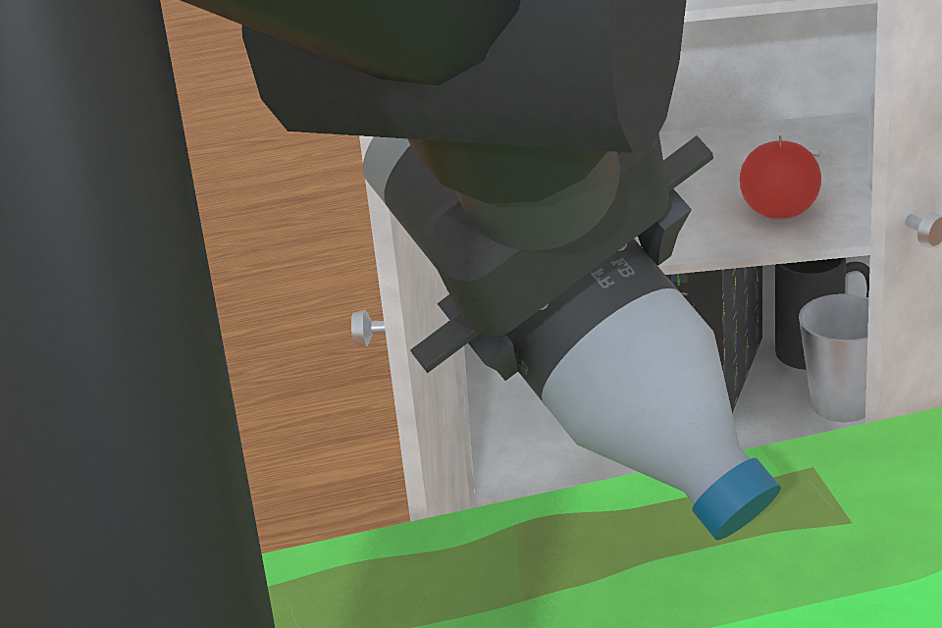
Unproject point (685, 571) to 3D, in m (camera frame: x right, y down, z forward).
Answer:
(0.084, 0.101, 0.711)

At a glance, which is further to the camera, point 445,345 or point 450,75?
point 445,345

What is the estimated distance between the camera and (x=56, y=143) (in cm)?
27.0

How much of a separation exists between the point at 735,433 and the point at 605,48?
0.28 meters

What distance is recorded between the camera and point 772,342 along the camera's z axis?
1940 mm

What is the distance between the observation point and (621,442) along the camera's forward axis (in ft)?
2.12

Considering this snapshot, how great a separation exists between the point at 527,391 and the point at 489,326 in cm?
130.3

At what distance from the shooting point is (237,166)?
3.00 metres

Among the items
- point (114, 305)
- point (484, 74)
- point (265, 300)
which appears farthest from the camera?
point (265, 300)

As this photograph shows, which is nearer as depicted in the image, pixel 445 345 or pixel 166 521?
pixel 166 521

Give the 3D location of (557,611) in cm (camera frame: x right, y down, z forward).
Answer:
(3.3, 11.5, 69.8)

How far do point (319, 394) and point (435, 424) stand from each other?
36.16 inches

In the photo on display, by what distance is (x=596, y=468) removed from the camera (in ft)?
5.82

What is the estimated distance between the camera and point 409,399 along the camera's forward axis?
4.428 feet

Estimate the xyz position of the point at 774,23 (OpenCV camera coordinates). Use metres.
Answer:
(0.302, -0.289, 1.799)

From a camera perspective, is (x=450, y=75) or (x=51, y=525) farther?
(x=450, y=75)

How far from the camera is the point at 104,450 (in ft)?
0.97

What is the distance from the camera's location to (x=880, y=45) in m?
1.33

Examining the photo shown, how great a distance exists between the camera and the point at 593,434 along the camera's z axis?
2.138 feet

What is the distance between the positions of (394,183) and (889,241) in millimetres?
805

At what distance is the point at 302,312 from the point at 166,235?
2.29 meters

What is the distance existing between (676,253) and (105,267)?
1378mm

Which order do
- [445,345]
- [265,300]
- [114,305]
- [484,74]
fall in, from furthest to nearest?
[265,300], [445,345], [484,74], [114,305]
